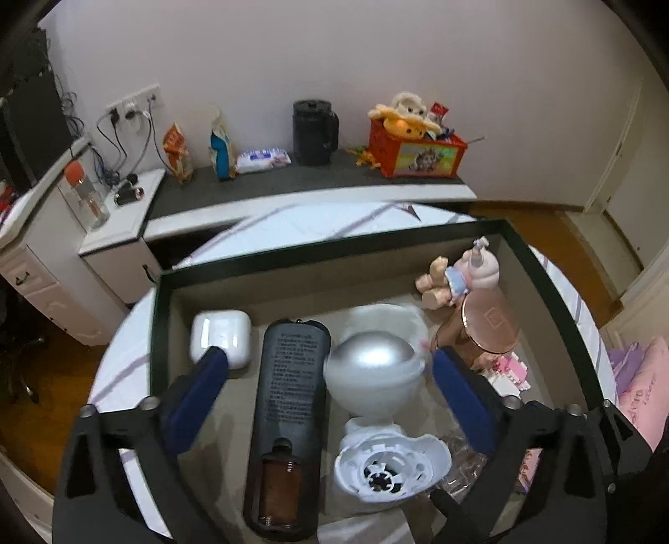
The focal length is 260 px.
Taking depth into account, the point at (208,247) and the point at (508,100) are 141.8 cm apart.
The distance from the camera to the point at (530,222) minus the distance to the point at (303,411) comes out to 130.0 cm.
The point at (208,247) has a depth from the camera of 22.6 cm.
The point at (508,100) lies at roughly 80.6 cm from the camera.
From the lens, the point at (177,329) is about 14.7 cm away.
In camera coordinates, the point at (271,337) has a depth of 16.2 cm.
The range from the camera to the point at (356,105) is 81.4 cm.
